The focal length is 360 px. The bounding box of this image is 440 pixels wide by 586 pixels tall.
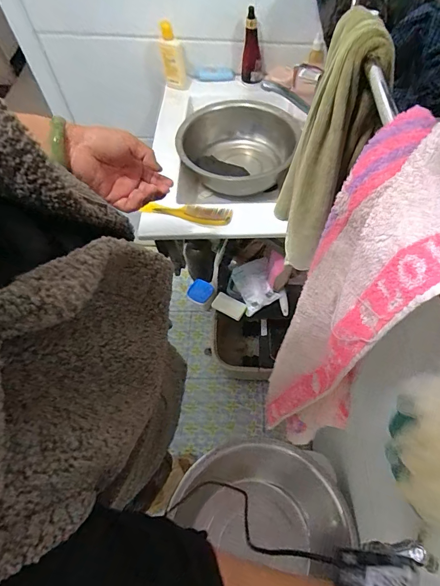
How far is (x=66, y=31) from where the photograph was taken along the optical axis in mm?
992

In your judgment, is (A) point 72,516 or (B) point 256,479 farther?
(B) point 256,479

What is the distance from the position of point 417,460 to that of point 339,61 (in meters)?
0.36

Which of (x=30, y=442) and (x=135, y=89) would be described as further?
(x=135, y=89)

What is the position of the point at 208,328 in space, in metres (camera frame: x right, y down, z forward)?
(-0.028, 0.149, 1.451)

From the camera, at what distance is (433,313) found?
1.536 ft

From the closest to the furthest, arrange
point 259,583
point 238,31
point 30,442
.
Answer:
point 30,442 < point 259,583 < point 238,31

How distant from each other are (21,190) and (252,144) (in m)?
0.83

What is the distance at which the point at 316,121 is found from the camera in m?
0.39

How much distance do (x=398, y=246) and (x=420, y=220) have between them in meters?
0.02

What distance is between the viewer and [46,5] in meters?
0.95

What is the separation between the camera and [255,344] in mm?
1347

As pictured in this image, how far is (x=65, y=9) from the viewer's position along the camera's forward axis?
37.35 inches

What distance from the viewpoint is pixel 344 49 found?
336mm

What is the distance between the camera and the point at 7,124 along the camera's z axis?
0.22 metres

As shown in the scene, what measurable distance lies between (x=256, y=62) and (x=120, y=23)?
34.2 centimetres

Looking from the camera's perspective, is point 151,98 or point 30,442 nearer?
point 30,442

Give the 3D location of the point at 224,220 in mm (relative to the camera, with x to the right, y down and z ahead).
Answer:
(20, -147, 756)

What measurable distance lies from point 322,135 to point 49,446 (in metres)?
0.38

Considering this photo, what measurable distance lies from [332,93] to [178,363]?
0.41 metres

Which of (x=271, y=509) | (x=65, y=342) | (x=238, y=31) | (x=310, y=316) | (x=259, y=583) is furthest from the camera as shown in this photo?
(x=238, y=31)

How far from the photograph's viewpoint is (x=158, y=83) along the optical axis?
1.03 meters

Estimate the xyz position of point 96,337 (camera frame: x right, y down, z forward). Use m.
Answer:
(-0.080, 0.031, 0.257)
